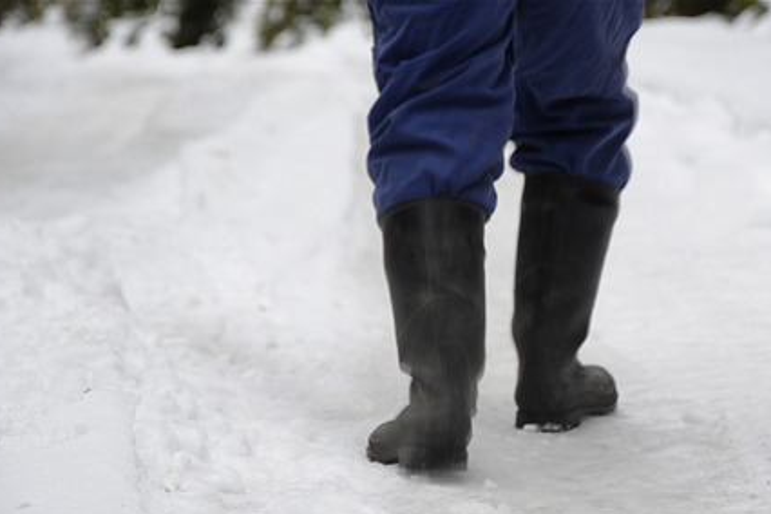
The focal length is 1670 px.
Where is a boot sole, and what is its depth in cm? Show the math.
Position in the image: (560, 418)
Edge pixels: (514, 424), (614, 411)
Size in pixels = √((614 − 514)² + (424 − 411)²) = 101 px
Real size ≈ 15.4 cm
Depth = focal length × real size / size in pixels = 1670 × 15.4 / 101 = 254.6 cm
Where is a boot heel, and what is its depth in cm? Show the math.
Position in the image: (433, 458)
Edge pixels: (399, 455), (466, 460)
Size in pixels = √((466 − 399)² + (460 − 455)²) = 67 px
Real size ≈ 9.0 cm
Depth = focal length × real size / size in pixels = 1670 × 9.0 / 67 = 224.3 cm
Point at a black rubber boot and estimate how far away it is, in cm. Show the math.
Position in the image: (435, 330)
Edge pixels: (429, 467), (440, 199)
Size in pixels = √((440 − 429)² + (467 − 199)²) = 268 px
Real size ≈ 35.9 cm
Depth = focal length × real size / size in pixels = 1670 × 35.9 / 268 = 223.7 cm
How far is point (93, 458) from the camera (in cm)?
198.1
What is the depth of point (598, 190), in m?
2.49
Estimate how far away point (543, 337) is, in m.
2.51
